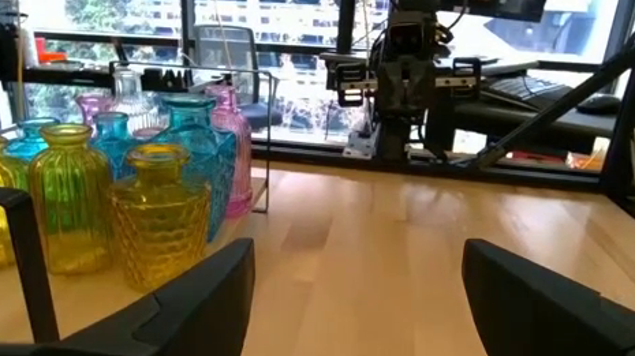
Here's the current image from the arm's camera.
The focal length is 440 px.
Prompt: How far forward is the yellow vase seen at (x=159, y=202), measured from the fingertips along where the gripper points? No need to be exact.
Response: Around 20 centimeters.

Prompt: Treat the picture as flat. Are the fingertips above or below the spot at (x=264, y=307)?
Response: Above.

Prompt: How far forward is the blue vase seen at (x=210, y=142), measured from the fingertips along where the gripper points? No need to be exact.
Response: Around 27 centimeters.

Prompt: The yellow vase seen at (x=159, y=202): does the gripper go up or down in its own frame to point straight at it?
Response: Down.

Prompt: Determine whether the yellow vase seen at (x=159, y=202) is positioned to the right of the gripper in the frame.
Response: No.

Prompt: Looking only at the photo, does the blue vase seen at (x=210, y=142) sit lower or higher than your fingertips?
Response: Higher.

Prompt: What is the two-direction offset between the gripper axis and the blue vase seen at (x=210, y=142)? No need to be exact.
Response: Left: 10 centimeters, down: 4 centimeters.

